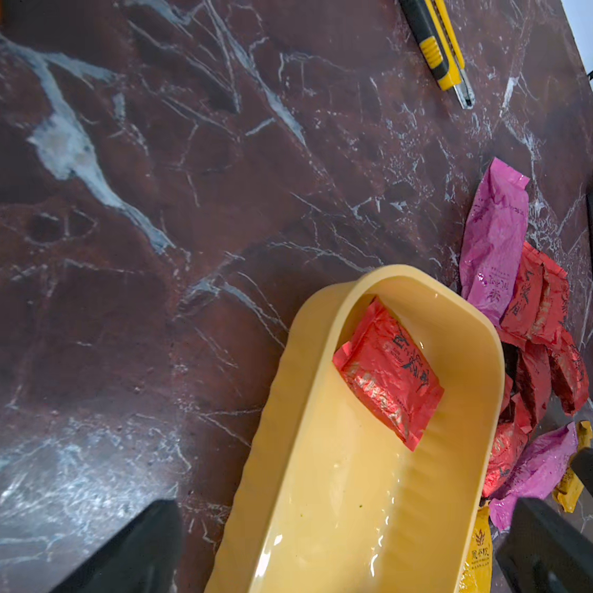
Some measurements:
How far in front of the tool tip does the red sachet near (x=389, y=377) sit along the approach axis, ignoring sideways offset?
A. 20.5 cm B. 12.9 cm C. 51.7 cm D. 32.5 cm
B.
How much reach is still needed along the approach axis to get level with the yellow utility knife near (x=452, y=77)?
A. 12.2 cm B. 2.5 cm C. 5.6 cm D. 26.6 cm
D.
The pink sachet near (x=498, y=217): lateral and vertical shift needed to align the TCP?
A. right 13.3 cm; up 2.0 cm B. left 13.3 cm; down 2.0 cm C. right 13.3 cm; down 2.0 cm D. left 13.3 cm; up 2.0 cm
A.
what's the in-plane offset to the yellow utility knife near (x=452, y=77) from the tool tip's line
A. right 8.6 cm; down 11.9 cm B. left 8.6 cm; down 11.9 cm C. right 8.6 cm; up 11.9 cm D. left 8.6 cm; up 11.9 cm
C.
left or right of the gripper, the red sachet near (x=389, y=377)?
A. left B. right
B.
remaining gripper advance to the pink sachet near (x=498, y=217)?
A. 52.9 cm B. 24.4 cm
B.
